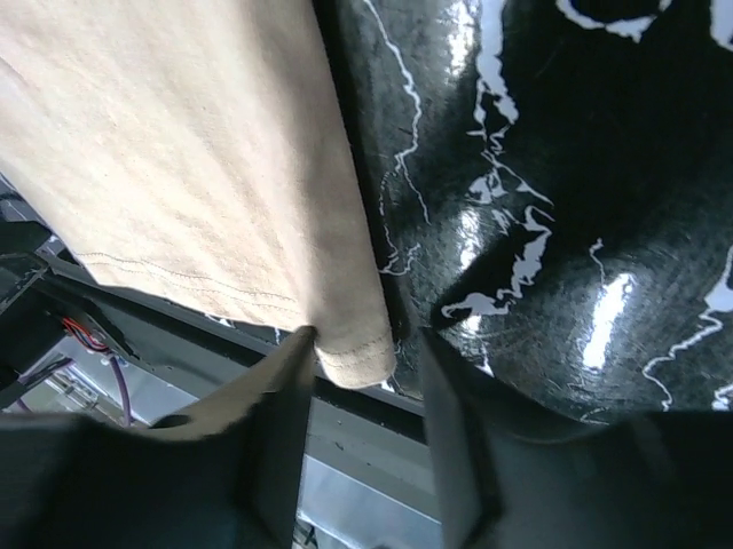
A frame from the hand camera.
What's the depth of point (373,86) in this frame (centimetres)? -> 9.6cm.
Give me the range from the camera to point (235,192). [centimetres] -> About 13.9cm from the camera.
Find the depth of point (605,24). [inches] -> 2.7in from the camera.
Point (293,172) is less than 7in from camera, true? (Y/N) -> Y
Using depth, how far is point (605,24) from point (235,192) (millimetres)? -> Looks like 106mm.
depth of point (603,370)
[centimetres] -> The camera is 12.5cm from point (603,370).
